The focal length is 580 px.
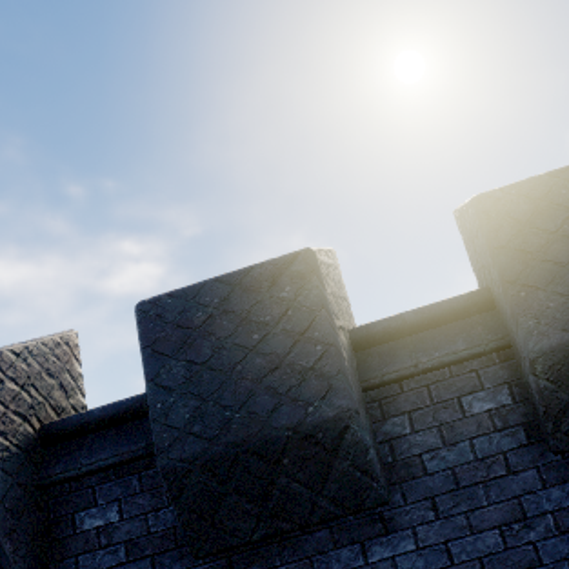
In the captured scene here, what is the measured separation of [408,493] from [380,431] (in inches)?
18.3

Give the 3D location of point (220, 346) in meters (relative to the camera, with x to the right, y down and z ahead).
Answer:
(-0.40, 0.44, 4.07)

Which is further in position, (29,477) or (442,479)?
(29,477)

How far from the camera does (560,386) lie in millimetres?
3397

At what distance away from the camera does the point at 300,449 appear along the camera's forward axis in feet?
12.2

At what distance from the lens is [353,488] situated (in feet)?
12.0

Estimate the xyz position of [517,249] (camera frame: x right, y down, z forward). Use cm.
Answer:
(155, -22, 366)

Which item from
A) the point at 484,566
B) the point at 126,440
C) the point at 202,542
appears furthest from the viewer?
the point at 126,440

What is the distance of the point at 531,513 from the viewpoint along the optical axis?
11.7ft

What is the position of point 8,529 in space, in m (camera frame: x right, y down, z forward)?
(-1.84, 1.70, 4.28)

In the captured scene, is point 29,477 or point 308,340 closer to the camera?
point 308,340

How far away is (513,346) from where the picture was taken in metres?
3.82

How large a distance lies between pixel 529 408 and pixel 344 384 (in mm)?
1327

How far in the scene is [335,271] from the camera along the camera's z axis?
485 centimetres

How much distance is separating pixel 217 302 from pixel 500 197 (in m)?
2.09

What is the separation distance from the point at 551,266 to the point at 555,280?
0.34ft

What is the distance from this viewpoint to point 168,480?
12.9 feet

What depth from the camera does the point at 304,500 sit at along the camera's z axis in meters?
3.74

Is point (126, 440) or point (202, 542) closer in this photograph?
point (202, 542)

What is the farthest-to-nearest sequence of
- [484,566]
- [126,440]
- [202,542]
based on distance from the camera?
[126,440] > [202,542] > [484,566]

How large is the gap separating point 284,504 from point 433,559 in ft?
3.49

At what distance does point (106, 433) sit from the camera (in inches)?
188

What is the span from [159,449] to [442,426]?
1916mm
